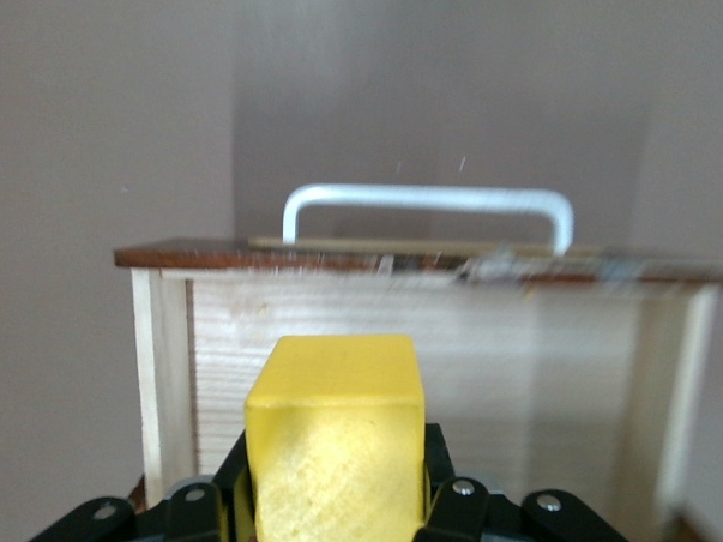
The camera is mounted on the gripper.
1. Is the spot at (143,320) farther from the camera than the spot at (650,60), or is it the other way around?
the spot at (650,60)
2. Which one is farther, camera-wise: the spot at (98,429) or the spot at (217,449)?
the spot at (98,429)
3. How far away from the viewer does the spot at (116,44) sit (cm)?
37.4cm
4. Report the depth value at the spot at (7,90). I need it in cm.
38.3cm
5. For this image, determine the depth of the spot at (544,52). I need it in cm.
37.2cm
